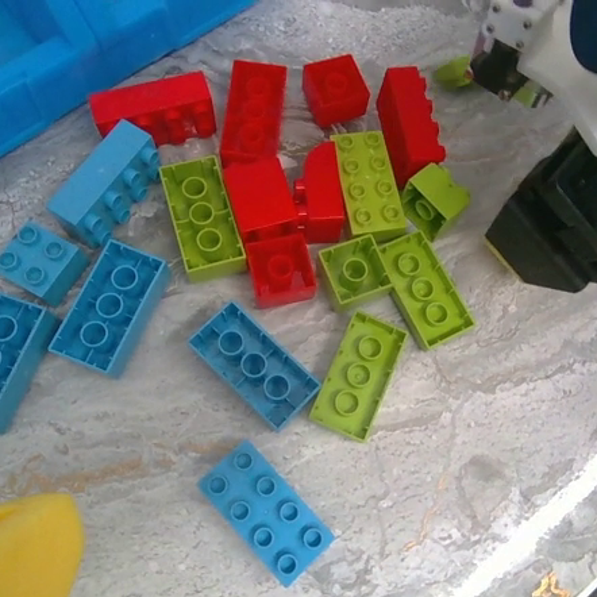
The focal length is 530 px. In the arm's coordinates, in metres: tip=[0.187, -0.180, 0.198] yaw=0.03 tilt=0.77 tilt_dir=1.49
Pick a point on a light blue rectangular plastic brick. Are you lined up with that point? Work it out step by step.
Light blue rectangular plastic brick: at (231, 343)
Where the gripper would land if lowered straight down: (306, 508)
Error right in the image ≈ -0.039 m
Error up in the image ≈ 0.079 m
Image right, in the arm's axes = (cos(yaw), sin(yaw)) = (cos(0.03), sin(0.03)) = (1.000, 0.030)
Image up, in the arm's axes = (-sin(yaw), cos(yaw)) = (-0.030, 1.000)
Move = error right × image right + error up × image up = -0.039 × (1.000, 0.030) + 0.079 × (-0.030, 1.000) = (-0.041, 0.078) m
Target = tip + move = (0.187, -0.180) + (-0.041, 0.078) = (0.146, -0.102) m
Length of the move = √((-0.041)² + 0.078²) = 0.088 m
Lined up (within 0.02 m)? 0.088 ≥ 0.02, so no
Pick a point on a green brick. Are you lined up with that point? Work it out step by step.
Green brick: at (351, 392)
Where the gripper would land if lowered straight down: (306, 508)
Error right in the image ≈ 0.023 m
Error up in the image ≈ 0.056 m
Image right, in the arm's axes = (cos(yaw), sin(yaw)) = (cos(0.03), sin(0.03)) = (1.000, 0.030)
Image up, in the arm's axes = (-sin(yaw), cos(yaw)) = (-0.030, 1.000)
Move = error right × image right + error up × image up = 0.023 × (1.000, 0.030) + 0.056 × (-0.030, 1.000) = (0.021, 0.057) m
Target = tip + move = (0.187, -0.180) + (0.021, 0.057) = (0.208, -0.123) m
Length of the move = √(0.021² + 0.057²) = 0.061 m
Lined up (within 0.02 m)? 0.061 ≥ 0.02, so no
